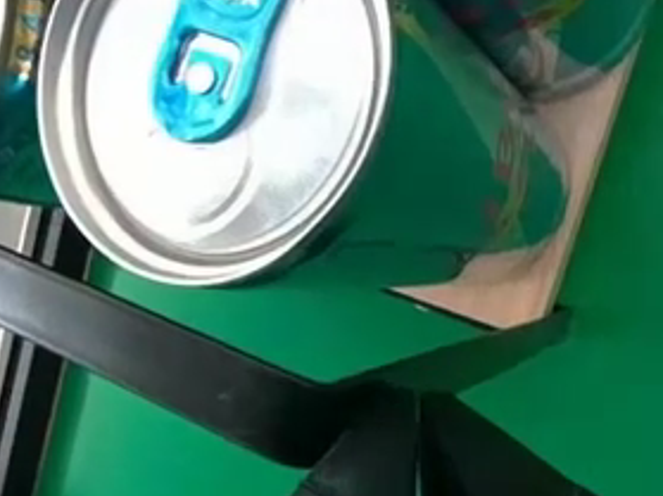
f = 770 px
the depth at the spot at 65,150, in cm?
15.7 cm or so.
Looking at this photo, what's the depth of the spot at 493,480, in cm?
It's about 7.4 cm away.
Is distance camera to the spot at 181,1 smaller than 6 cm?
no
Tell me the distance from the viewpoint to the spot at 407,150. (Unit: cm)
Roughly 14.8 cm.
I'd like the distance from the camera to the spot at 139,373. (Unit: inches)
Maybe 4.6 in.
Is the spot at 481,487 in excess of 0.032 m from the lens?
yes
